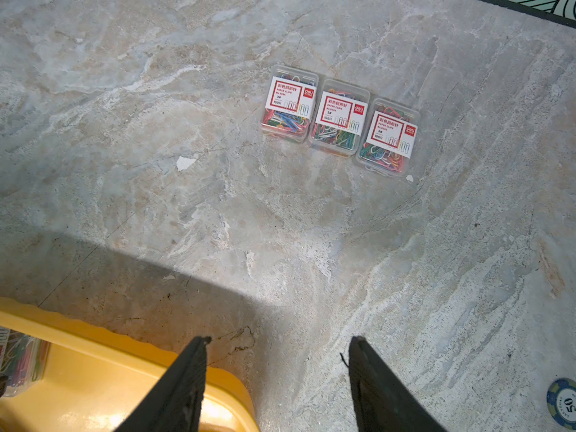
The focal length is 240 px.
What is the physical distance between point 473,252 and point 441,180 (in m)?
0.079

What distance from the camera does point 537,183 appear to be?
294mm

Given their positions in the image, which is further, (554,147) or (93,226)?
(554,147)

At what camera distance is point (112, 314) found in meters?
0.223

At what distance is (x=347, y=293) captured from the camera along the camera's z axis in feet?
0.828

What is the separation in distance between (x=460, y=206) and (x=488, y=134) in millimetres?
93

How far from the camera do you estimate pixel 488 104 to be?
30.5 cm

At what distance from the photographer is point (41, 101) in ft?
0.816

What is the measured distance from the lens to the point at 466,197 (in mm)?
283

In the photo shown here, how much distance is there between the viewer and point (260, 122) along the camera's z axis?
0.272 metres

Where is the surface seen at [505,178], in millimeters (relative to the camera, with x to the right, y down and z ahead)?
(245, -40, 291)

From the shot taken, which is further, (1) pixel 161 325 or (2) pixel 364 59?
(2) pixel 364 59

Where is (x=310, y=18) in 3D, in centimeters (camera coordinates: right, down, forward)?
(2.6, -22.8, 30.1)

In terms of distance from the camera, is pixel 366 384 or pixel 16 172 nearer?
pixel 366 384

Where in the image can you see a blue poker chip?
[568, 404]

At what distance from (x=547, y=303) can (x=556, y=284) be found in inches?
0.88

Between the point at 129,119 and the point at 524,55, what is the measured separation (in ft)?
1.590

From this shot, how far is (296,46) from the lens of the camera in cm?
29.3
